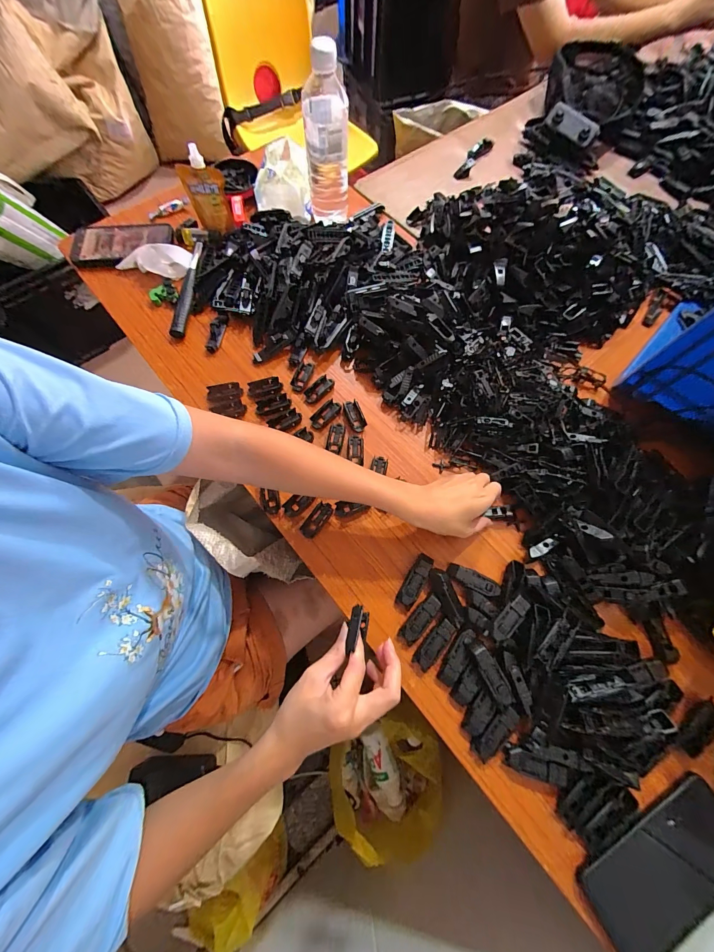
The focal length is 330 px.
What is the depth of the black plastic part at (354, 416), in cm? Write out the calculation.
Opposite edges: (346, 401), (361, 432)
Actual size ≈ 5.0 cm
Apparent size = √((361 - 346)² + (432 - 401)²) = 34 px
Distance = focal length · actual size / apparent size = 330 · 5.0 / 34 = 48.5 cm
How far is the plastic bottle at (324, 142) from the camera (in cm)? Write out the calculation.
Opposite edges: (323, 36), (325, 224)
Actual size ≈ 28.7 cm
Apparent size = √((325 - 323)² + (224 - 36)²) = 188 px
Distance = focal length · actual size / apparent size = 330 · 28.7 / 188 = 50.4 cm
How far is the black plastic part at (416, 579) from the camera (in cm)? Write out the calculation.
Opposite edges: (427, 556), (401, 608)
Actual size ≈ 7.1 cm
Apparent size = √((427 - 401)² + (608 - 556)²) = 58 px
Distance = focal length · actual size / apparent size = 330 · 7.1 / 58 = 40.4 cm
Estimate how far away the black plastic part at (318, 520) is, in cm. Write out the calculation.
Opposite edges: (329, 503), (304, 537)
Actual size ≈ 5.3 cm
Apparent size = √((329 - 304)² + (537 - 503)²) = 42 px
Distance = focal length · actual size / apparent size = 330 · 5.3 / 42 = 41.6 cm
